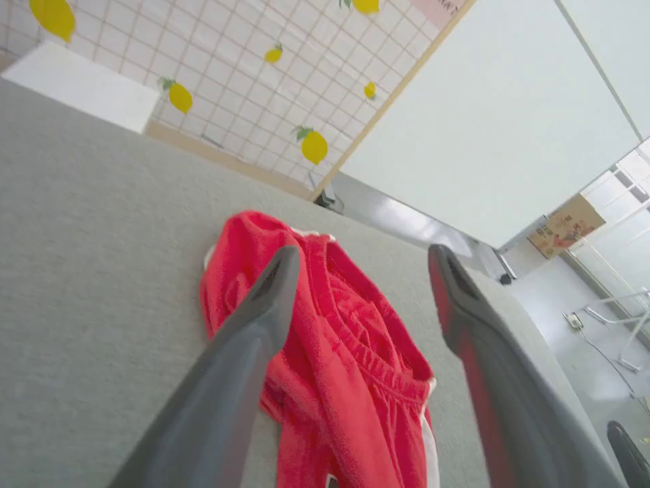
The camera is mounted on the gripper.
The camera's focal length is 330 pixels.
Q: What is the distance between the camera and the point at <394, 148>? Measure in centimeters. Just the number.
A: 116.3
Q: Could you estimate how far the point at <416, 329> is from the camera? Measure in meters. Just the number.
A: 0.365
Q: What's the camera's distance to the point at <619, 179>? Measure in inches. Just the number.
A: 102.0
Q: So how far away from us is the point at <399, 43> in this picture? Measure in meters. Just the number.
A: 0.717
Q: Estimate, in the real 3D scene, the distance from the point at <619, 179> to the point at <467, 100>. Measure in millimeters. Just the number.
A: 2571
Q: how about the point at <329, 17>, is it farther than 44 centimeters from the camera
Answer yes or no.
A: Yes.
